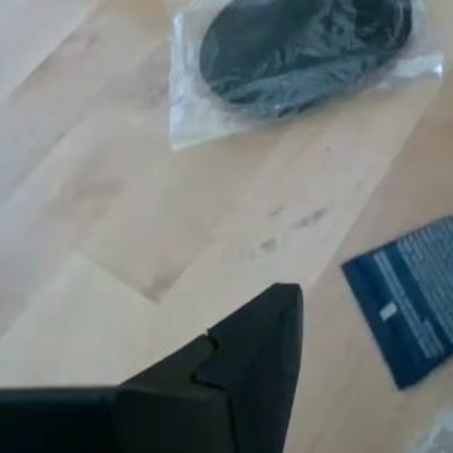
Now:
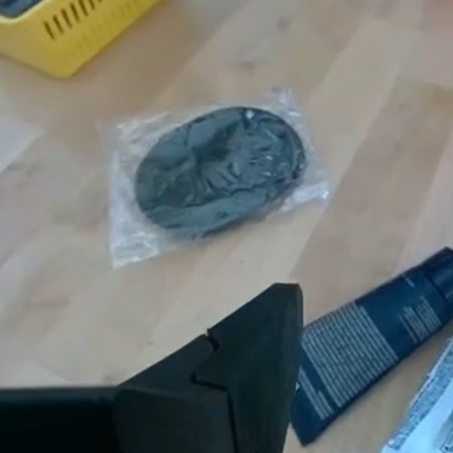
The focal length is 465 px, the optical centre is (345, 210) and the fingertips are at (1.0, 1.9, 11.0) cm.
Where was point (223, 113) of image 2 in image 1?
out of view
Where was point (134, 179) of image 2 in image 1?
[197, 47]
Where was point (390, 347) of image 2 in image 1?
out of view
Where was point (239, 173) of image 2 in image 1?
[327, 41]
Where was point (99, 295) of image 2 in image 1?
[156, 180]
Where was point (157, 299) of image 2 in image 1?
[223, 189]
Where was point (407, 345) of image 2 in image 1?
out of view
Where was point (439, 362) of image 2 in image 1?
out of view
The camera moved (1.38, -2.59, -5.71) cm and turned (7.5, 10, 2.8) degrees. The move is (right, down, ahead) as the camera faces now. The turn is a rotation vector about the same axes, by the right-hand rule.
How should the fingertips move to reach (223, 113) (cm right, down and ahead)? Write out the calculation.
Same point in image 1: out of view, so can't triangulate
Estimated depth ≈ 28.6 cm
Right of the camera = (x - centre x) * depth / focal length = (223 - 345) * 28.6 / 465 = -7.5 cm
Down from the camera = (y - centre y) * depth / focal length = (113 - 210) * 28.6 / 465 = -6.0 cm
From the fingertips = (right, down, depth) - fingertips = (-7.5, -6.0, 28.6) - (1.0, 1.9, 11.0) = (-8.5, -7.9, 17.6) cm
Is that point where the fingertips would close? no
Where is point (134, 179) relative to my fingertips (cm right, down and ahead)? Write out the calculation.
Same point in image 1: (197, 47)
Lens distortion: small
Without the rotation = (197, 47) rotated by (-7.5, -10, -2.8) degrees = (102, 113)
Parallax in y = 113 - 179 = -66 px
Pixels from centre = 113 - 210 = -97 px
Depth = (focal length * move down - pixels from centre * move ahead) / parallax = (465 * (-2.59) - (-97) * (-5.71)) / (-66) = (-1204.35 - 553.87) / (-66) = -1758.22 / (-66) = 26.6 cm
Right of the camera = (x - centre x) * depth / focal length = (134 - 345) * 26.6 / 465 = -12.1 cm
Down from the camera = (y - centre y) * depth / focal length = (179 - 210) * 26.6 / 465 = -1.8 cm
From the fingertips = (right, down, depth) - fingertips = (-12.1, -1.8, 26.6) - (1.0, 1.9, 11.0) = (-13.1, -3.7, 15.6) cm
Is that point where the fingertips would close? no
